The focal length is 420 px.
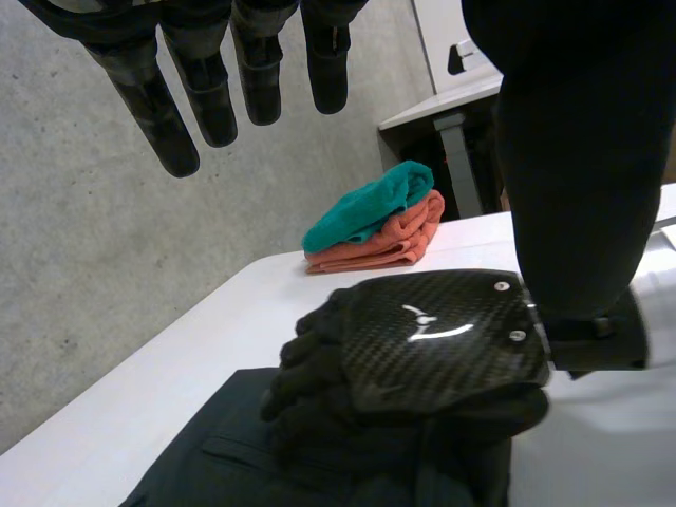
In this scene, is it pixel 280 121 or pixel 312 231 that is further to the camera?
pixel 280 121

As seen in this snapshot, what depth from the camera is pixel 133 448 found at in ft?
1.404

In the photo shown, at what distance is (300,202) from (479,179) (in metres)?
0.959

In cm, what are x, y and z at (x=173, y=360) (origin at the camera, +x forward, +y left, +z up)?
(60.1, 24.1, -15.1)

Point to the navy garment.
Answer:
[206,469]

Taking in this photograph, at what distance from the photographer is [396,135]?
1.897m

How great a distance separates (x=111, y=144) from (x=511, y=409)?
2.461 feet

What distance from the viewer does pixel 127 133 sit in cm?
73.4

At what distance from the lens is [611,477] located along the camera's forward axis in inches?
9.58

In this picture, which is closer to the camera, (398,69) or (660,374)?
(660,374)

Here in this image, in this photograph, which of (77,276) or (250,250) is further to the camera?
(250,250)

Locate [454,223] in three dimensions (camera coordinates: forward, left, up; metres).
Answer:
(0.724, -0.202, 0.059)

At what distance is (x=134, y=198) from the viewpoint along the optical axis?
73.0 centimetres

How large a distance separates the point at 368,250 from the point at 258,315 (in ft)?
0.652

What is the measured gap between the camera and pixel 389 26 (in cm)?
204.6

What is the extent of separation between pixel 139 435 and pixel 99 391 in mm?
194

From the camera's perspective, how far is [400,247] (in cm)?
62.9

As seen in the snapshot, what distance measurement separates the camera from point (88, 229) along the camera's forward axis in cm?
65.2
